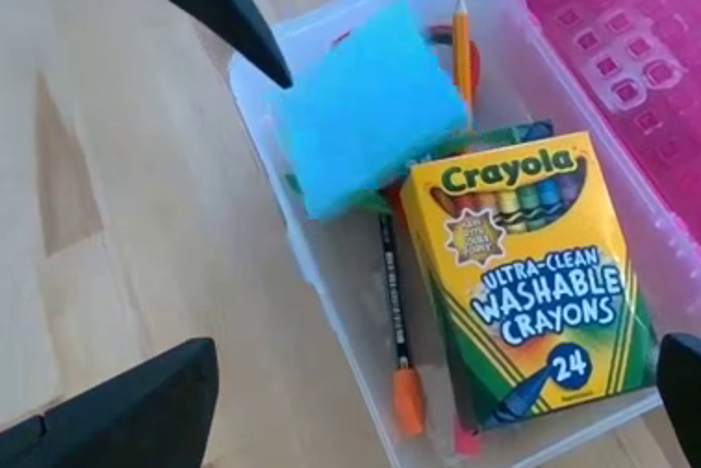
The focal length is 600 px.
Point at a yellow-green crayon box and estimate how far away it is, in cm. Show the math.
Pixel: (512, 218)
Opposite edges: (496, 151), (565, 406)
Span in pixels = √((565 − 496)² + (406 − 151)²) = 264 px
Physical span ≈ 9.4 cm
Depth = focal length × physical span ÷ span in pixels = 600 × 9.4 ÷ 264 = 21.4 cm
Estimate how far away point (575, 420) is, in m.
0.208
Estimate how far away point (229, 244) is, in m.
0.284
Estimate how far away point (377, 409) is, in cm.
24.9
